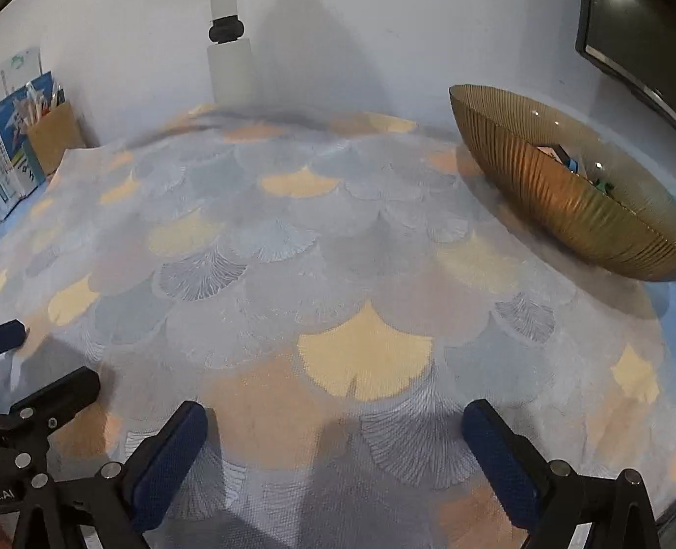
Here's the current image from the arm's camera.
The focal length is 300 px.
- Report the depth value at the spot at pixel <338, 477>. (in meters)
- 0.081 meters.
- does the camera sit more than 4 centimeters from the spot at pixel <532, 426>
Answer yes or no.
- Yes.
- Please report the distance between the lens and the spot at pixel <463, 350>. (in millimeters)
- 111 millimeters.
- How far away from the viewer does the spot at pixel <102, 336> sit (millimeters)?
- 111 millimeters.
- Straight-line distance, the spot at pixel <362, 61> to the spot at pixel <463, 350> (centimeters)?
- 33.9 centimeters.
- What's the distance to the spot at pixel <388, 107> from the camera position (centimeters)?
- 32.8 centimeters.
